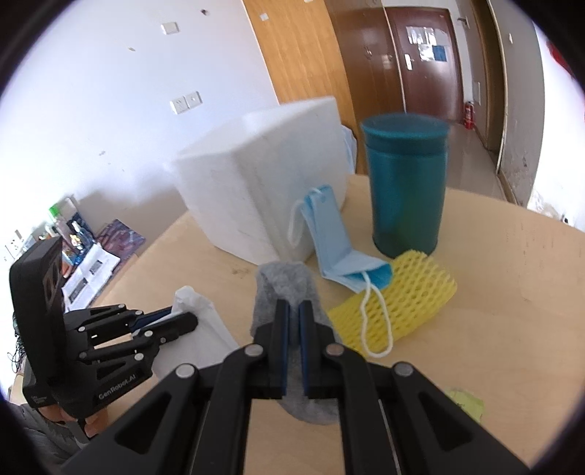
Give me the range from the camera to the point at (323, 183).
0.253 m
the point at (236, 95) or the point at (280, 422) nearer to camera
The point at (280, 422)
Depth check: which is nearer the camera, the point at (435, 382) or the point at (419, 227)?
The point at (435, 382)
